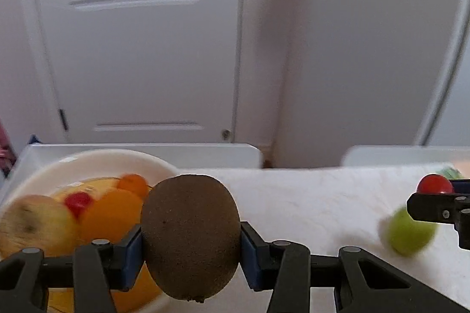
Centring the tomato at (433, 182) horizontally in the photo means moving it to the left.
The side of the image the tomato at (433, 182) must move toward to reach the brown kiwi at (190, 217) is the left.
